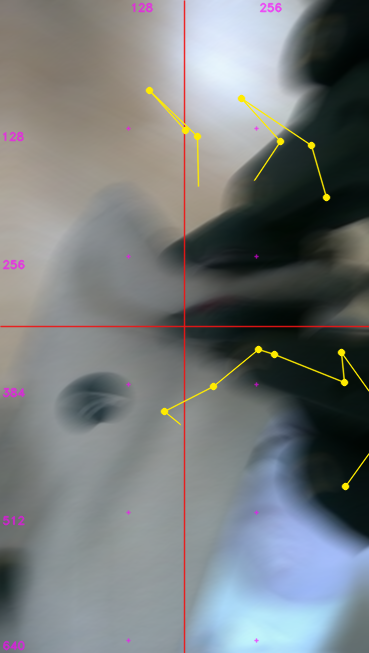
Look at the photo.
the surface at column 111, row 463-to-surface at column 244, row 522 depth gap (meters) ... 0.06
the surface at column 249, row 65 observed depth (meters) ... 0.19
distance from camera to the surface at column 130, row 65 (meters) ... 0.21
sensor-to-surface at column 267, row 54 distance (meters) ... 0.18
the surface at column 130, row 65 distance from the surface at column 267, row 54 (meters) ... 0.08
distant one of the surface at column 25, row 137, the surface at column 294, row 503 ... surface at column 25, row 137
